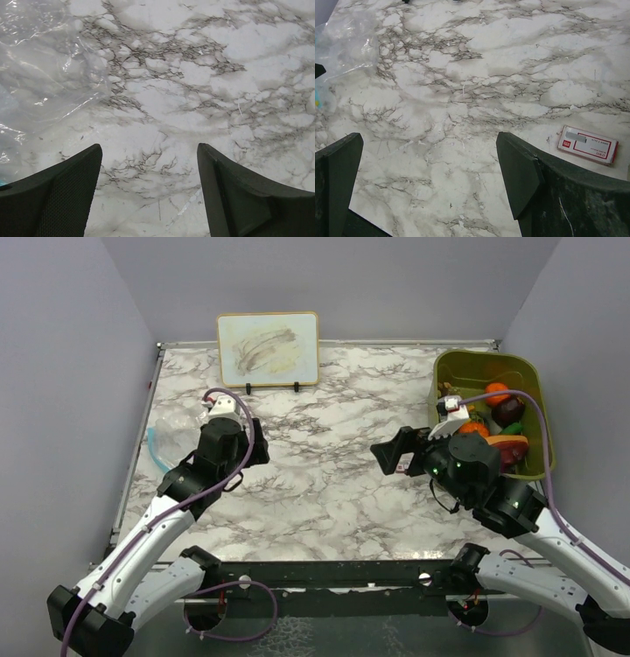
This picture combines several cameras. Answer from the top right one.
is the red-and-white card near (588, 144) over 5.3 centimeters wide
Nope

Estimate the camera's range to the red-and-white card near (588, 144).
~0.336 meters

